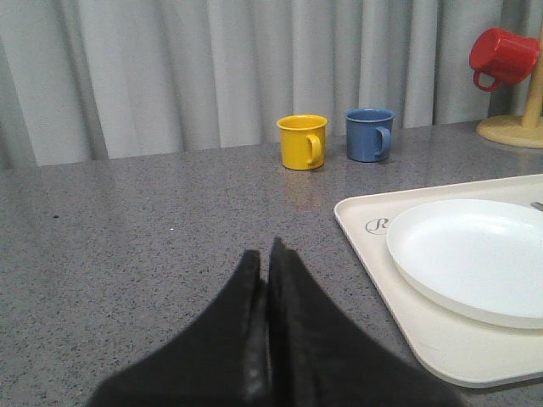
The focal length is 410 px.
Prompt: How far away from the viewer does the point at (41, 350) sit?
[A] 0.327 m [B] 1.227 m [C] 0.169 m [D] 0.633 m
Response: [A]

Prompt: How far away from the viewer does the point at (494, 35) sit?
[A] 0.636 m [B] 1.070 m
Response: [A]

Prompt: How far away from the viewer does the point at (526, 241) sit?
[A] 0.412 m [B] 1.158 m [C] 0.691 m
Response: [A]

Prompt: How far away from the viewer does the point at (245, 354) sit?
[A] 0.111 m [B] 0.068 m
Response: [B]

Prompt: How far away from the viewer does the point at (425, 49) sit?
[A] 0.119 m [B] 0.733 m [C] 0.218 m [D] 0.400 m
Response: [B]

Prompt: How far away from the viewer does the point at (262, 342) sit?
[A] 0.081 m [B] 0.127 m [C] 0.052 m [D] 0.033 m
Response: [A]

